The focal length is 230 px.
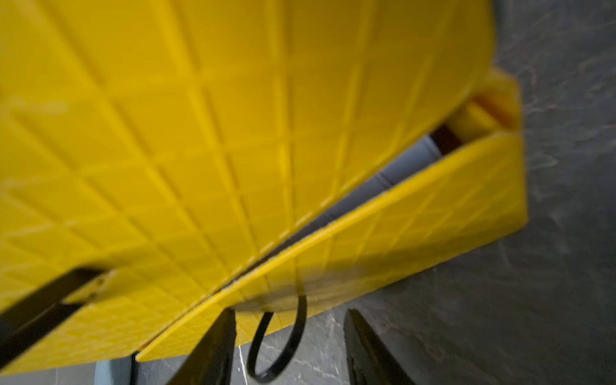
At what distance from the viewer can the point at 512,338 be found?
0.273 feet

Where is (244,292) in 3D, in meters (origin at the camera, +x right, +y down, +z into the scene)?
(-0.023, 0.033, 0.078)

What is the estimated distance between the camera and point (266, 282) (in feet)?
0.246

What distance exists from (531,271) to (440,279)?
2.8 cm

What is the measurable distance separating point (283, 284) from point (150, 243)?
1.76 inches

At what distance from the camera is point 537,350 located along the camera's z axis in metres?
0.079

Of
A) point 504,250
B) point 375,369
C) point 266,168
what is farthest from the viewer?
point 504,250

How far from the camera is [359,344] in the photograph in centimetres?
8.0

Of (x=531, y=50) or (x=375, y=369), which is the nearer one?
(x=375, y=369)

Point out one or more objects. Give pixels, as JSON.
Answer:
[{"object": "bottom yellow drawer", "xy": [418, 214]}]

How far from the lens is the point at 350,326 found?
91 mm

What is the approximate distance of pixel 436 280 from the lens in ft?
0.333

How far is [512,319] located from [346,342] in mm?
59

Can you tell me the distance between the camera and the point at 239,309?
3.67 inches

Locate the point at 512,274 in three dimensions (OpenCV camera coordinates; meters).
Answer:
(0.074, 0.028, 0.087)

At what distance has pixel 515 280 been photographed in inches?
3.41

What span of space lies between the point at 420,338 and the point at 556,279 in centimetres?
5.0
